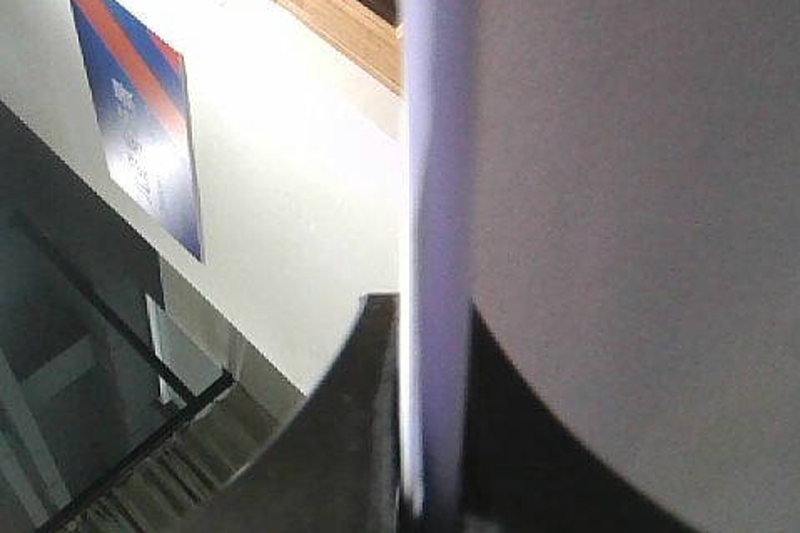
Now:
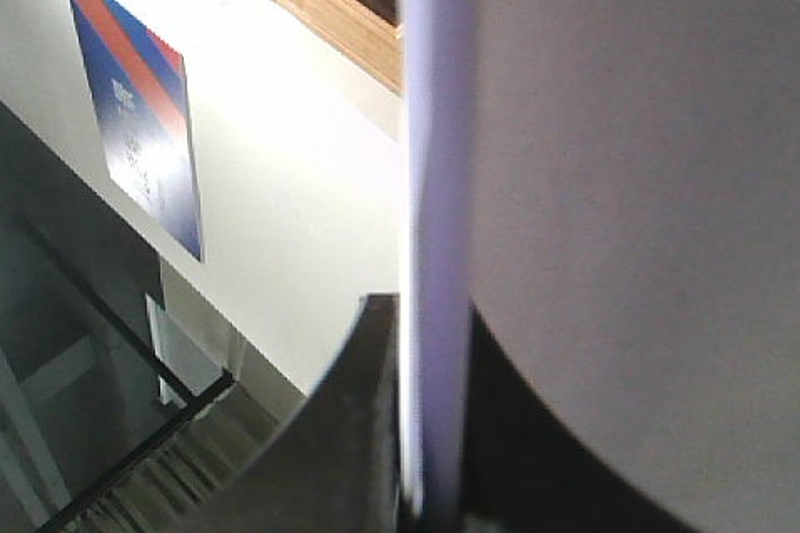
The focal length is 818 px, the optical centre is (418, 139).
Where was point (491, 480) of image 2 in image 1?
on the gripper
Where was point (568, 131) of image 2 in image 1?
[570, 131]
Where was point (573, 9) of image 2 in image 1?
[575, 8]
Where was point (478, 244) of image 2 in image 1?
[479, 245]
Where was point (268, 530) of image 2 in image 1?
on the gripper
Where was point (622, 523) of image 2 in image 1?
on the gripper
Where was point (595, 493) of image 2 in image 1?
on the gripper
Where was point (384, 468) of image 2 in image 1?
on the gripper
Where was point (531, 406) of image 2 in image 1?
on the gripper
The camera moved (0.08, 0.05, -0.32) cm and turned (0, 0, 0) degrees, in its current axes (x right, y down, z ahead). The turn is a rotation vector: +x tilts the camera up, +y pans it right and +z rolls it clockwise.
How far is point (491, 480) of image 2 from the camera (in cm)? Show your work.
Match in image 1: it moves with the camera, so can't triangulate
Depth by eye: about 7.1 cm
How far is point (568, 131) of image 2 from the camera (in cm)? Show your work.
Match in image 1: (570, 131)
Lens distortion: small
Corrected for the turn = (570, 131) rotated by (0, 0, 0) degrees = (570, 131)
Parallax in x = 570 - 568 = 2 px, too small to triangulate
Depth by eye: about 61.5 cm
